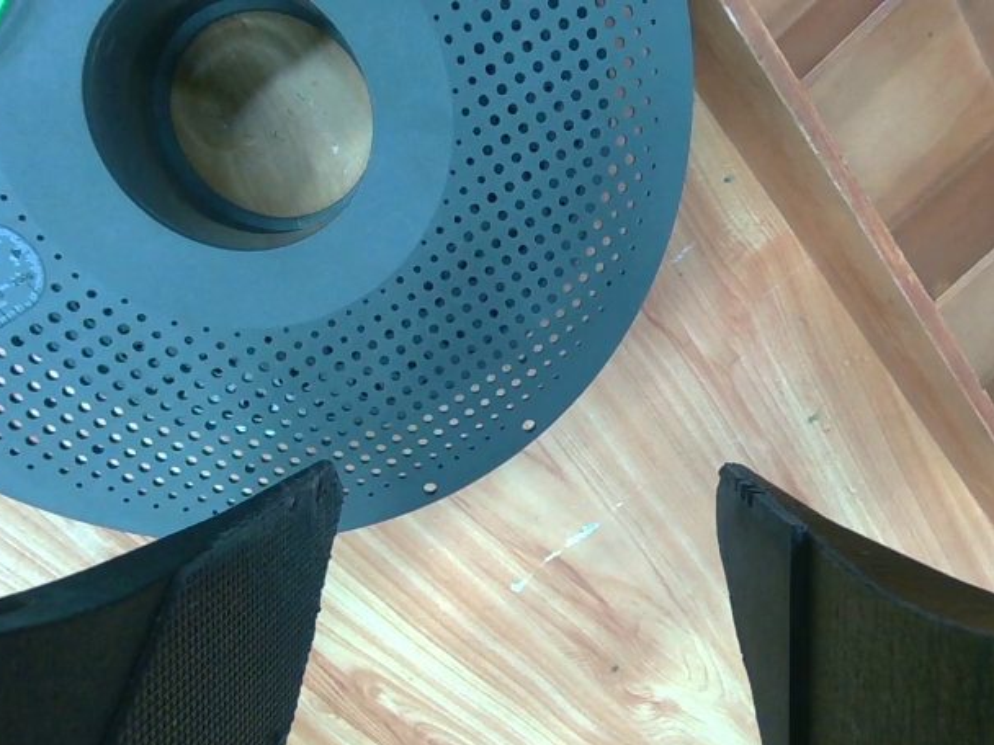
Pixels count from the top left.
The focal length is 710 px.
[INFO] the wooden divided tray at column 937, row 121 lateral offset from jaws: 0.140 metres right.
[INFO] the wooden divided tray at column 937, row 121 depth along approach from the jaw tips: 0.150 metres.
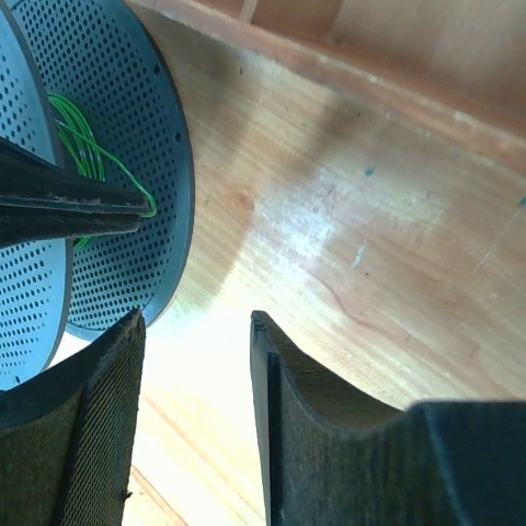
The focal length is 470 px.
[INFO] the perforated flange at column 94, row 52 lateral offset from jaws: 0.053 metres left.
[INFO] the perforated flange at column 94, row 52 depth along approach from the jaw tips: 0.139 metres.
